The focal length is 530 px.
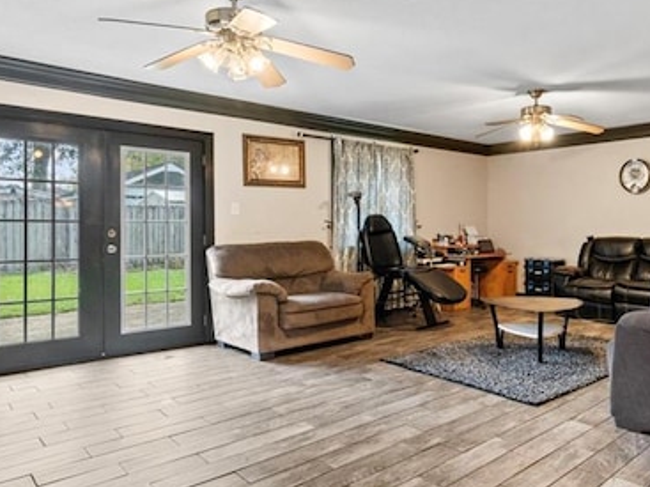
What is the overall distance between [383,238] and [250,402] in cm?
322

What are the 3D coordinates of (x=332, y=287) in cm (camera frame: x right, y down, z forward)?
(11, 45, 540)

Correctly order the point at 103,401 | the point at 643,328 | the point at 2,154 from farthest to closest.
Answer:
the point at 2,154 → the point at 103,401 → the point at 643,328

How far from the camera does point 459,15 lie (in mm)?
3072

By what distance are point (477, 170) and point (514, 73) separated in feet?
12.0

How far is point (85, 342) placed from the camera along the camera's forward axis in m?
4.71

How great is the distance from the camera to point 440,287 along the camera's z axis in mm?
5304

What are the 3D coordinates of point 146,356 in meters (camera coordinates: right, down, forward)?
(-1.46, 0.97, 4.82)

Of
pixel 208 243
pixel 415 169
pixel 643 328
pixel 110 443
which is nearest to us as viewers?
pixel 643 328

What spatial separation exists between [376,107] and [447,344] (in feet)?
8.23

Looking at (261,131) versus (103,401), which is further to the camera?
(261,131)

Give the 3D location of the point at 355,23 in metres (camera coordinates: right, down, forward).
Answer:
(0.21, -1.31, 3.29)

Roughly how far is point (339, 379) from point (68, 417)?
162 centimetres

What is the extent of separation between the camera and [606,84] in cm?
429

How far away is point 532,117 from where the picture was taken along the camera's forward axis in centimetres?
451

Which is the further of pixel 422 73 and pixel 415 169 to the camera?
pixel 415 169

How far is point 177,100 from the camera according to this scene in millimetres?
5071

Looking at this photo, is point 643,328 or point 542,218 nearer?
point 643,328

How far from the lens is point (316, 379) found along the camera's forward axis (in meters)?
3.82

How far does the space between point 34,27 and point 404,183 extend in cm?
419

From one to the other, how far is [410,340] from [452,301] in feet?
2.07

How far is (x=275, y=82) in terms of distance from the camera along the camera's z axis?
3355 millimetres

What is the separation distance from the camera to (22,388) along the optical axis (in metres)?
4.01
